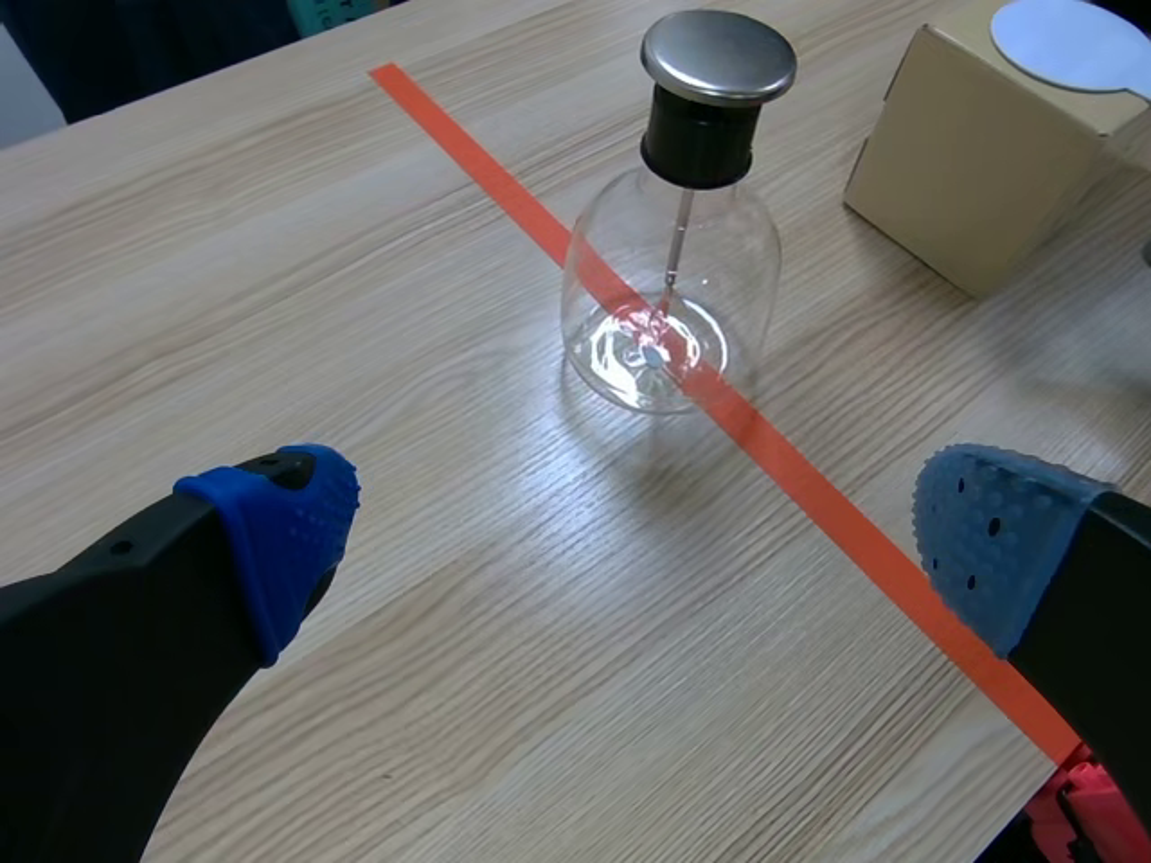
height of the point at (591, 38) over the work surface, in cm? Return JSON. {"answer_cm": 0.0}
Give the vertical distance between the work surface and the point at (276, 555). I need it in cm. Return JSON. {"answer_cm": 19.8}
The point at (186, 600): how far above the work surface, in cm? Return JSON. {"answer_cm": 20.8}
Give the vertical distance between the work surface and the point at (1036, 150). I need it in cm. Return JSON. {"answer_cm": 8.2}
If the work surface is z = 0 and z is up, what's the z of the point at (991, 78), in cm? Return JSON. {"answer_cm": 9.8}
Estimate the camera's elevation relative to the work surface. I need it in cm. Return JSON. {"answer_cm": 28.3}
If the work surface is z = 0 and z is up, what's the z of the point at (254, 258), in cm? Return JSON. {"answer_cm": 0.0}
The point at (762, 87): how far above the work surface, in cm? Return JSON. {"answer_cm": 15.3}
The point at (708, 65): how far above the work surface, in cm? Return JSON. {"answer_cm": 15.4}
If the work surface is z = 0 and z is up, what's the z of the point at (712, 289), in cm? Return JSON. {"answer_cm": 7.3}
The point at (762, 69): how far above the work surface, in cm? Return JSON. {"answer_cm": 15.4}
